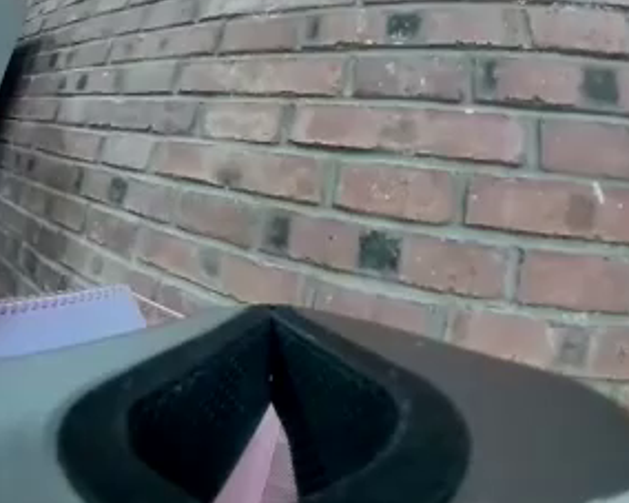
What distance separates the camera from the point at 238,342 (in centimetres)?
9.7

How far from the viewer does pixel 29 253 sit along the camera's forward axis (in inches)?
19.96

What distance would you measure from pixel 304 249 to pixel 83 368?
284 millimetres

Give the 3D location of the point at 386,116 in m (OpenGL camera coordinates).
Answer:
(0.074, 0.129, -0.310)

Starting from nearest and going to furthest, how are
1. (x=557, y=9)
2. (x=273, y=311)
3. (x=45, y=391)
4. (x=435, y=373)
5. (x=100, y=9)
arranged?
(x=45, y=391) < (x=435, y=373) < (x=273, y=311) < (x=557, y=9) < (x=100, y=9)

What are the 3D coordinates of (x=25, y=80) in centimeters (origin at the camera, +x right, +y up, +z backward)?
(-68.4, 35.6, -54.2)

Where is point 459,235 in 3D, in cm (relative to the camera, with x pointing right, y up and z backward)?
(12.9, 0.9, -29.8)

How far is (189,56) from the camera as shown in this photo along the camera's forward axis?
38.6 centimetres

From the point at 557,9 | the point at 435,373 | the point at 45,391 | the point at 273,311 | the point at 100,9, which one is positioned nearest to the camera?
the point at 45,391

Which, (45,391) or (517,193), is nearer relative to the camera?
(45,391)

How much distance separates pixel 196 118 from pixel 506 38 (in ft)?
1.208

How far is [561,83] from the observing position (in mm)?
258

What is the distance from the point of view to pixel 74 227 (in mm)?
461

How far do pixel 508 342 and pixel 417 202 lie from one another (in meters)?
0.148

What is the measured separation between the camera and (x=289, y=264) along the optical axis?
0.349 meters

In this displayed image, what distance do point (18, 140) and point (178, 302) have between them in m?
0.570

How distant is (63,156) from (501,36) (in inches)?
26.49

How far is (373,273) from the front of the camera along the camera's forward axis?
1.061ft

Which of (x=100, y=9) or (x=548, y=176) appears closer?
(x=548, y=176)

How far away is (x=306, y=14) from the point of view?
0.329m

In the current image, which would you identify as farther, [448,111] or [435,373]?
[448,111]

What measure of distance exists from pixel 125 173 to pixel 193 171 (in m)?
0.128

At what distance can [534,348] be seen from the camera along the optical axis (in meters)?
0.284
